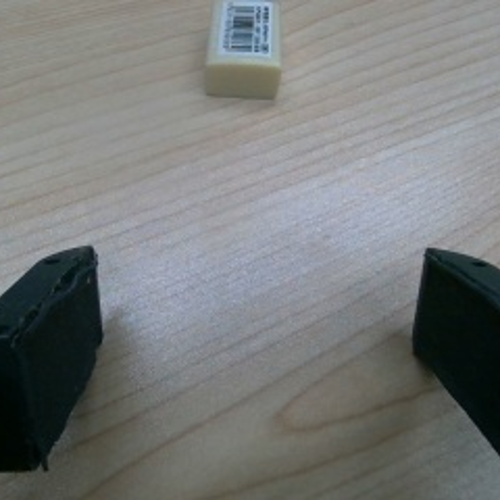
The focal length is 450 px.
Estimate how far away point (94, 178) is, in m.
0.13
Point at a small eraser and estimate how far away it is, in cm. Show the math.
Location: (242, 59)
Endpoints: (209, 50), (280, 50)
Apparent span = 280 - 209 = 71 px
True span ≈ 2.1 cm
Distance from the camera = focal length * true span / apparent span = 450 * 2.1 / 71 = 13.3 cm
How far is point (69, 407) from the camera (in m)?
0.08
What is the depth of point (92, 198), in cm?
12.3
